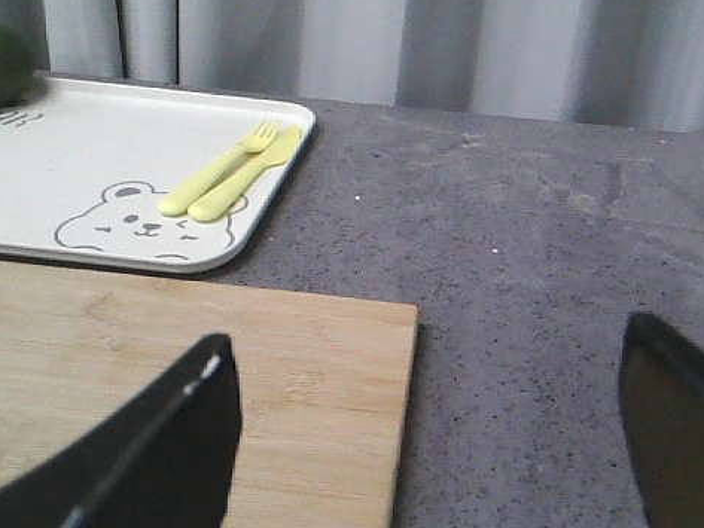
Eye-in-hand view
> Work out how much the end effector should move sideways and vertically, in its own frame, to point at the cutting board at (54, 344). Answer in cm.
Left 18.9 centimetres, down 13.8 centimetres.
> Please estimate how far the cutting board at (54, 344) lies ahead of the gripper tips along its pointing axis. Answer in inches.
~8.6 inches.
